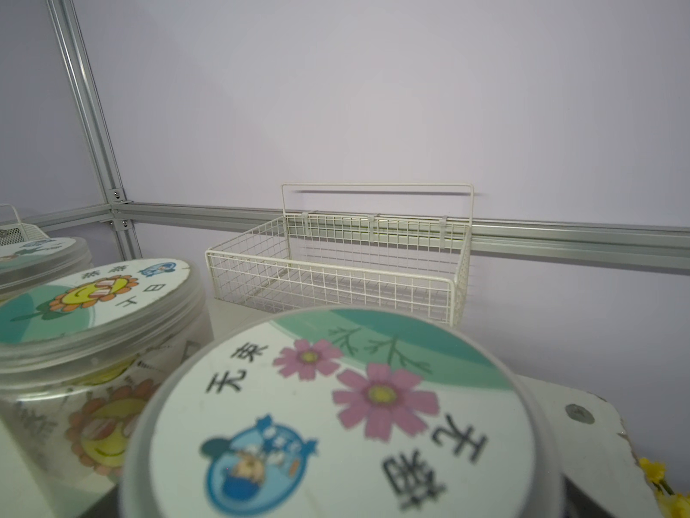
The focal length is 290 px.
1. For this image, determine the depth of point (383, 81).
Maybe 34.2 cm.
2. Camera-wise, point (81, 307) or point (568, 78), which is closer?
Point (81, 307).
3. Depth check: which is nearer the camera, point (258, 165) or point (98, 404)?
Point (98, 404) is nearer.
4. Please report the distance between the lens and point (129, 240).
The depth is 68.3 cm.
